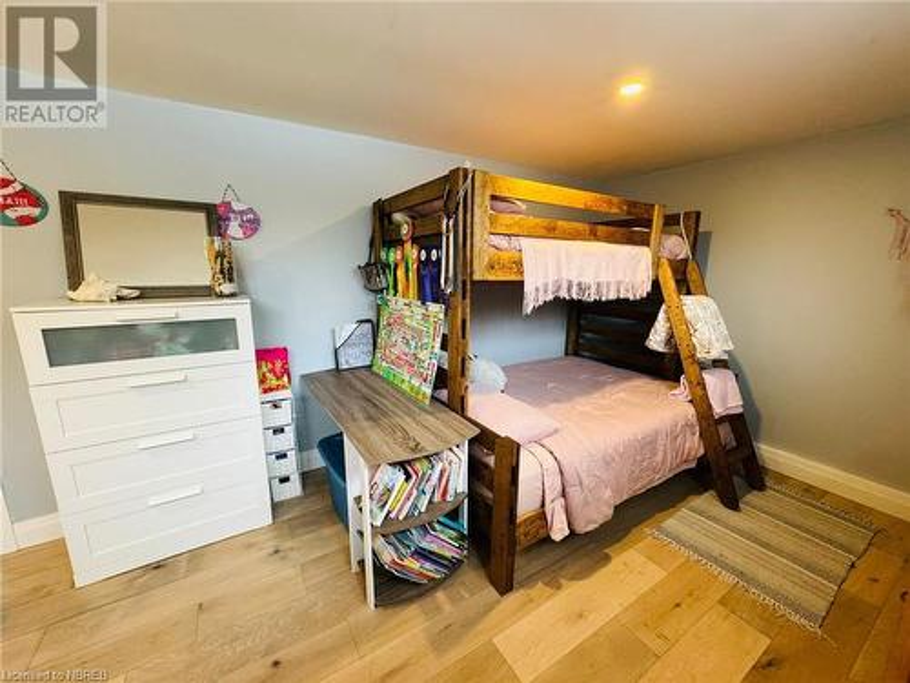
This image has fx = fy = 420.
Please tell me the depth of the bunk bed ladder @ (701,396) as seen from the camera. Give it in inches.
Somewhere near 89.7 in.

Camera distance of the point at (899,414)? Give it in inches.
Its depth is about 85.2 in.

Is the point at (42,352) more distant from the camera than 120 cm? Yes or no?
Yes.

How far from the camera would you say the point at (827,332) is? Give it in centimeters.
Estimated at 235.7 cm.

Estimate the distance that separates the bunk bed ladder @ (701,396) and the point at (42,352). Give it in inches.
That's roughly 117.3 in.

